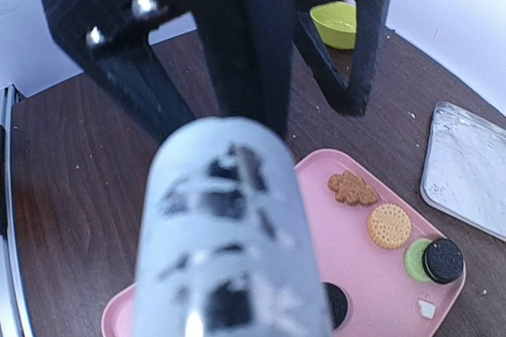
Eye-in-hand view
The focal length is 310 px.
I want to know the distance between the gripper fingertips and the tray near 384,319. Approx. 216 mm.
